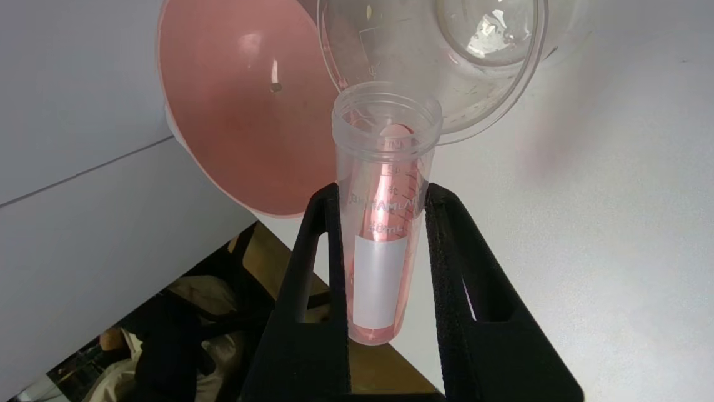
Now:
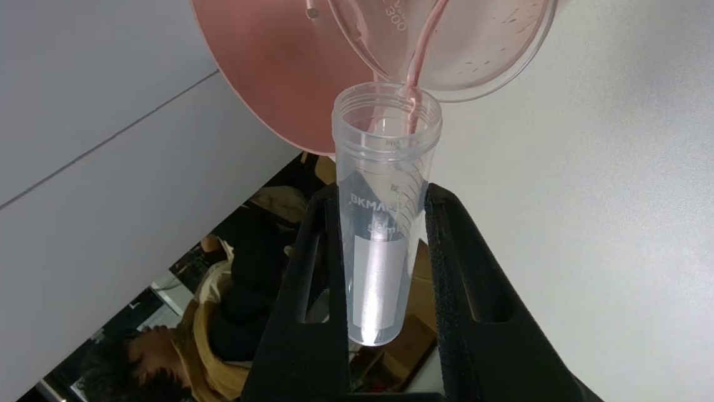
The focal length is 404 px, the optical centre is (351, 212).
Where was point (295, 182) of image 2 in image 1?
[220, 273]
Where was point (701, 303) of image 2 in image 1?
[636, 371]
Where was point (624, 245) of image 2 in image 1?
[564, 315]
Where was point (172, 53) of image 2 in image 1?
[119, 114]
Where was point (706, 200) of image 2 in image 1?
[632, 266]
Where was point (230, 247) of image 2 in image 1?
[138, 342]
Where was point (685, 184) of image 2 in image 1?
[613, 252]
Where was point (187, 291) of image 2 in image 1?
out of view
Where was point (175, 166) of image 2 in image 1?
[96, 236]
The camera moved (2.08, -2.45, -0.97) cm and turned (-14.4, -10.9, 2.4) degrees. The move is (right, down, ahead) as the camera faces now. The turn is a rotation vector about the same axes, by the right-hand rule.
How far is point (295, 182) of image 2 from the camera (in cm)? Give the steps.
Same point in image 1: (220, 273)
Lens distortion: small
Corrected for the turn = (220, 273) rotated by (14.4, 10.9, -2.4) degrees = (302, 174)
Disparity in y = 174 − 182 = -8 px, too small to triangulate
Estimated depth ≈ 116.6 cm
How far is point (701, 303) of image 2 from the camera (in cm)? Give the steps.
Same point in image 1: (636, 371)
Lens distortion: small
Corrected for the turn = (636, 371) rotated by (14.4, 10.9, -2.4) degrees = (750, 264)
Disparity in x = 750 − 701 = 49 px
Pixels from centre = 750 − 351 = 399 px
Depth = (focal length × move right − pixels from centre × move ahead) ÷ disparity = (404 × 2.08 − 399 × (-0.97)) ÷ 49 = (840.32 − (-387.03)) ÷ 49 = 1227.35 ÷ 49 = 25.0 cm
